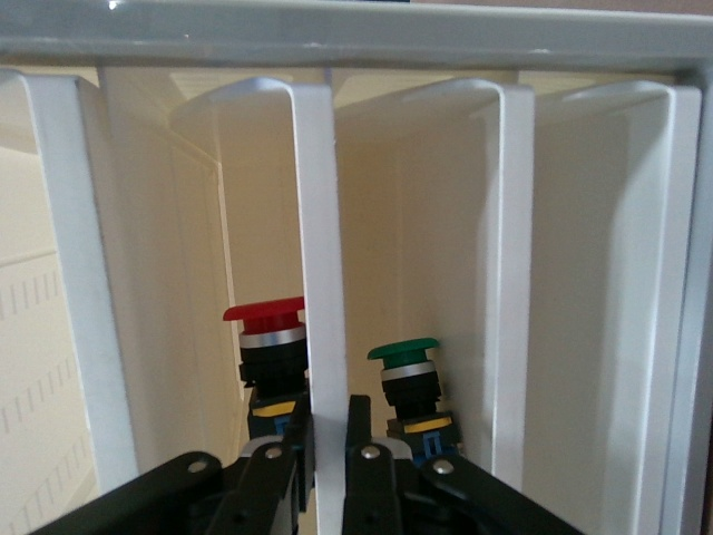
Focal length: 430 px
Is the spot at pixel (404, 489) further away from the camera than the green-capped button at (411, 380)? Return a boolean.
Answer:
false
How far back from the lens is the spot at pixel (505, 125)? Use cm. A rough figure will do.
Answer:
about 14 cm
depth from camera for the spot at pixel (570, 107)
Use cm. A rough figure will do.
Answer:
about 17 cm
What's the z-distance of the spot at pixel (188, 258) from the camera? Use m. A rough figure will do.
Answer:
about 0.22 m
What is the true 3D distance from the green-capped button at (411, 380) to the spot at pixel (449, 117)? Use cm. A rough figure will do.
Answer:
about 13 cm
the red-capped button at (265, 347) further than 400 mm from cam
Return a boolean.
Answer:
false
